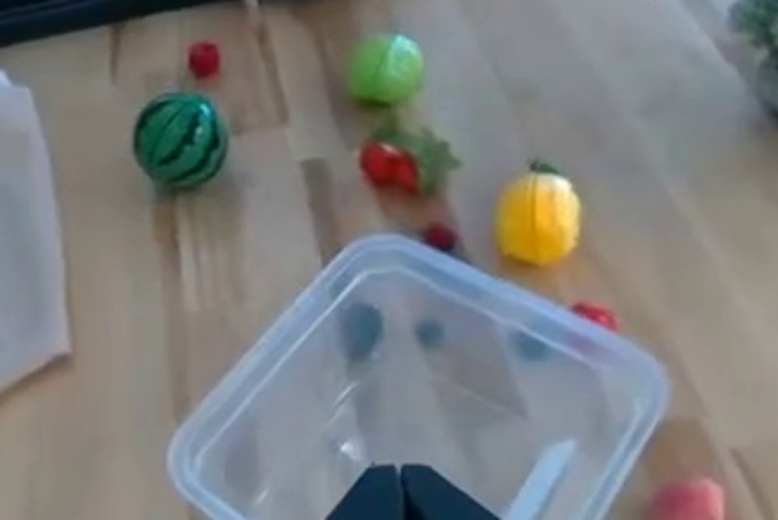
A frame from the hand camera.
Turn this picture through a half turn: is the green toy ball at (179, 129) then on the left or right of it? right
Which of the image's two halves, right or left, should you print if you want the green toy ball out of the print? right
